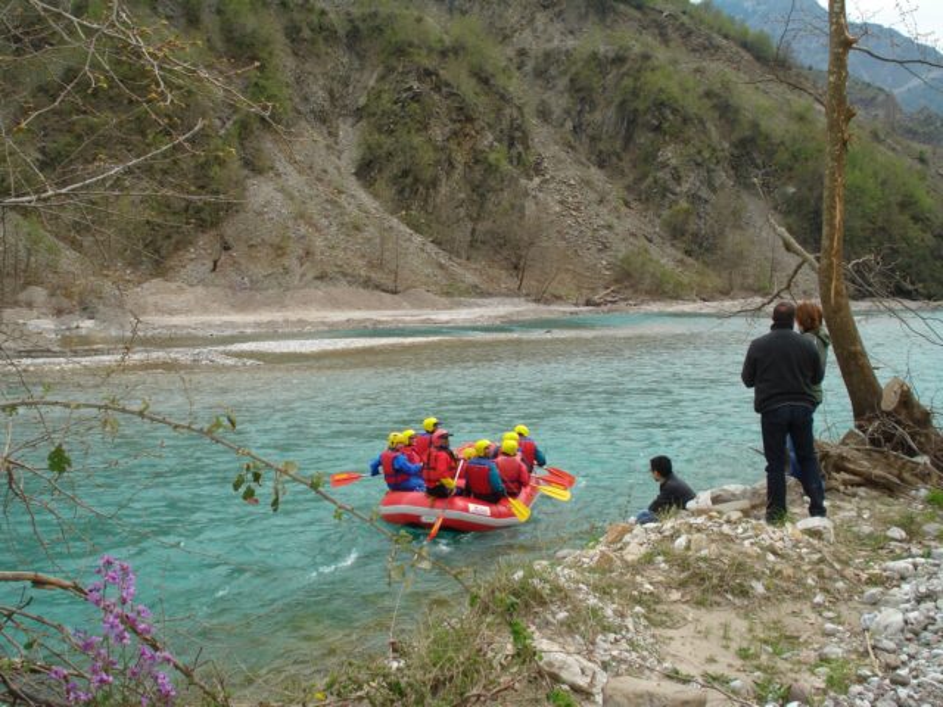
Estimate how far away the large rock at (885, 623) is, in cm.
407.8
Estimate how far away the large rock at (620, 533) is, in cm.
625.8
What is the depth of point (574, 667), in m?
3.664
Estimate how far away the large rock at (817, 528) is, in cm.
552.0
